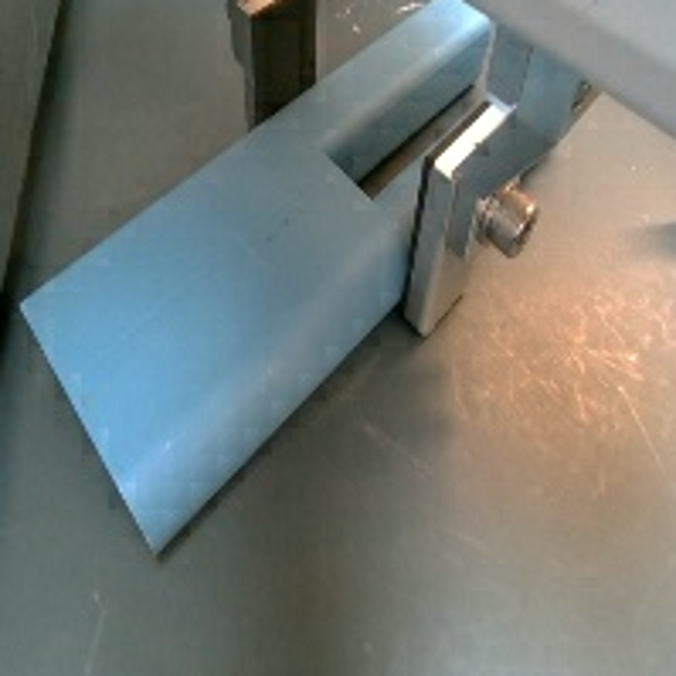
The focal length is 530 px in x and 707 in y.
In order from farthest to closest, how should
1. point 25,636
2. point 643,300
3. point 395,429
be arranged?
point 643,300 → point 395,429 → point 25,636

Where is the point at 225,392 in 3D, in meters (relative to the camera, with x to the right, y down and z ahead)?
(-0.022, 0.008, 0.104)

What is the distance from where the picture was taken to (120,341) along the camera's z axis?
0.347 feet

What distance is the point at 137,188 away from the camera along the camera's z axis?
0.16 m

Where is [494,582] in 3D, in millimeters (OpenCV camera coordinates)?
(32, 38, 112)

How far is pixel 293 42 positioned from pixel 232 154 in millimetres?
28

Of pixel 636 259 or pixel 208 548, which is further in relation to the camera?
pixel 636 259

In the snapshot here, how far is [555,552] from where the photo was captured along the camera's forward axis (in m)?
0.12

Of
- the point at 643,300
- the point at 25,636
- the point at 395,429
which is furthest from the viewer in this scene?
the point at 643,300

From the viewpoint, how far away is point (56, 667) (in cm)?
10.0

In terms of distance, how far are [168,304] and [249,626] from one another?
0.171 feet

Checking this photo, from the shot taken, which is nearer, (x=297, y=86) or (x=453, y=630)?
(x=453, y=630)

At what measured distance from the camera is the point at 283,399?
112 millimetres

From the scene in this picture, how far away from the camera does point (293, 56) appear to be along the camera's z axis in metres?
0.14

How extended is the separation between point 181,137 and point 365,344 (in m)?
0.08

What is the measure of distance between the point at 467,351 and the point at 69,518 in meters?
0.10

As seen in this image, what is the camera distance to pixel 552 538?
0.385 ft

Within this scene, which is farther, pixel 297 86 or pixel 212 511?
pixel 297 86

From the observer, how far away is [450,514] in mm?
118

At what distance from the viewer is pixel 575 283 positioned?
5.86 inches

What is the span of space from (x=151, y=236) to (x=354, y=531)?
6.7cm

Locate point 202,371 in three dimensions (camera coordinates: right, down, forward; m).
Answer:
(-0.027, 0.005, 0.105)

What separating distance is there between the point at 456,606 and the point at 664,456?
58 mm
